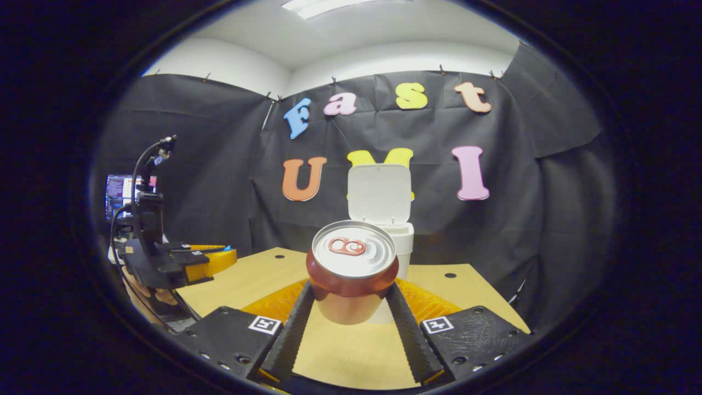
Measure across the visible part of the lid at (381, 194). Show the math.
True size: about 18.9 cm
Edge pixels: (348, 194), (411, 194)
Size in pixels = 411 - 348 = 63 px
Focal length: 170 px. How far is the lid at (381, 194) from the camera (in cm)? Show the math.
Depth = focal length * true size / size in pixels = 170 * 18.9 / 63 = 51.0 cm
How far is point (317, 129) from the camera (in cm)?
102.6
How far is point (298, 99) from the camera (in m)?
1.119
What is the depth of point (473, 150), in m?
0.682
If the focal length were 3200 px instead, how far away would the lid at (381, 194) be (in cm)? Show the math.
Depth = focal length * true size / size in pixels = 3200 * 18.9 / 63 = 960.0 cm
